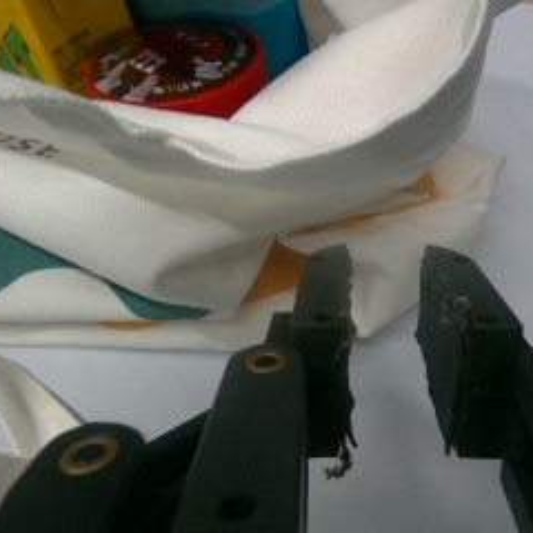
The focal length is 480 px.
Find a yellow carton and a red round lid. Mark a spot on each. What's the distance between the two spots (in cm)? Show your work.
Yellow carton: pixel (34, 38), depth: about 16.6 cm
Red round lid: pixel (189, 69), depth: about 16.4 cm
Difference in the image plane: about 5.6 cm
Depth difference = 16.6 - 16.4 = 0.2 cm
Distance = sqrt(difference in the image plane^2 + depth difference^2) = sqrt(5.6^2 + 0.2^2) = 5.6 cm
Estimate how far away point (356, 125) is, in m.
0.136
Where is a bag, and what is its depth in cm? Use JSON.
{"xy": [94, 223], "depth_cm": 12.8}
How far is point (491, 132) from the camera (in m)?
0.258
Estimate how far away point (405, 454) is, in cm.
15.3
